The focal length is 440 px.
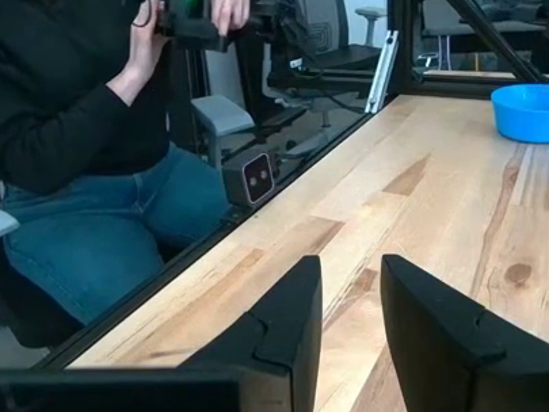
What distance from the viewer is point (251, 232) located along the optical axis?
432 millimetres

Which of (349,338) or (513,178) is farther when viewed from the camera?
(513,178)

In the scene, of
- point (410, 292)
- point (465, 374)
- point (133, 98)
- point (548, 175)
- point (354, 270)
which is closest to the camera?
point (465, 374)

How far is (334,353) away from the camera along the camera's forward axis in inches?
11.36

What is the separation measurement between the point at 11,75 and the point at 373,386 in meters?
0.56

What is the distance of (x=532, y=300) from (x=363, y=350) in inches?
5.14

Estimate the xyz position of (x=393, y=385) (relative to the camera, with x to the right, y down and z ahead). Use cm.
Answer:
(7.1, 10.7, 26.0)

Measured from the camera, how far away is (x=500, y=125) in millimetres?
564

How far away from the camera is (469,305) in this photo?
75mm

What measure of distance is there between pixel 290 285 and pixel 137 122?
2.146ft

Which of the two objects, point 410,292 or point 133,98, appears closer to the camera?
point 410,292

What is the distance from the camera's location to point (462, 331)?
0.214 ft

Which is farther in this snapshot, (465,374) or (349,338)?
(349,338)

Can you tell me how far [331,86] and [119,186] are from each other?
468mm

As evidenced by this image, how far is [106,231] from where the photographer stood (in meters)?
0.65

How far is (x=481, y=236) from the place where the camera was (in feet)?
1.25

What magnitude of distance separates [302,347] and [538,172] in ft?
1.64

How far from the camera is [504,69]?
2.615 feet

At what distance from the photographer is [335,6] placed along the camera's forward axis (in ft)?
8.84

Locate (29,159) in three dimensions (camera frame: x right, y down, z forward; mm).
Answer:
(-310, -60, 584)

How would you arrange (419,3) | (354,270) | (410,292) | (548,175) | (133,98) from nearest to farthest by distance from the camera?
1. (410,292)
2. (354,270)
3. (548,175)
4. (133,98)
5. (419,3)

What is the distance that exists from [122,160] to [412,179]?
0.44 metres

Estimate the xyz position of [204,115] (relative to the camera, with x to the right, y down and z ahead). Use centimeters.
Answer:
(-12.6, -16.3, 81.2)
